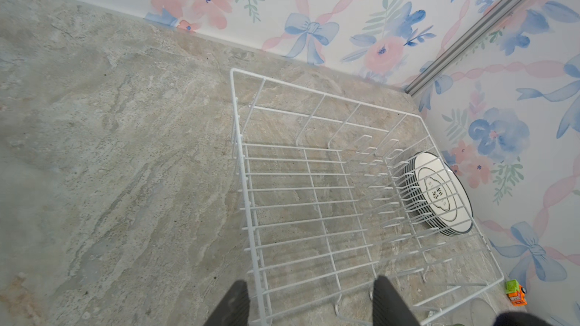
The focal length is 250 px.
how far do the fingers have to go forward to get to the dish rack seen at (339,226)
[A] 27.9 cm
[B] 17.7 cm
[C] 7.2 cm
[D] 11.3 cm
[A]
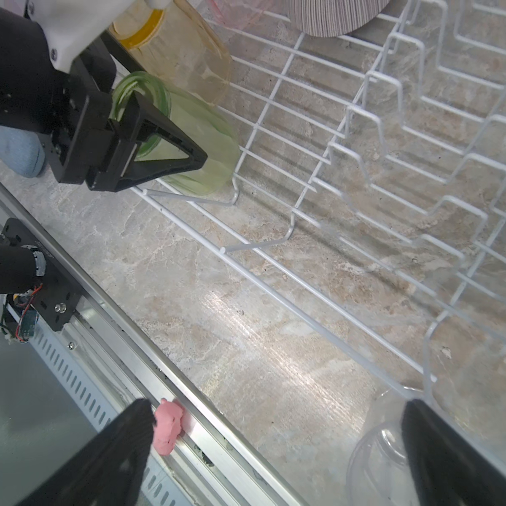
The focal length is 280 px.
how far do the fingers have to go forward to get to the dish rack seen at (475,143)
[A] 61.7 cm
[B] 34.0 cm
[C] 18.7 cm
[C]
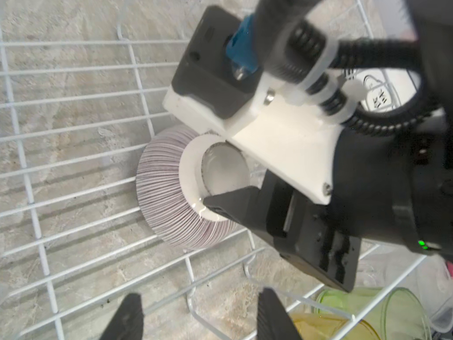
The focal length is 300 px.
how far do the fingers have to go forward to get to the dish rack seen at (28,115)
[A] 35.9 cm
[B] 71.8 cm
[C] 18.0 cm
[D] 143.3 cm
[C]
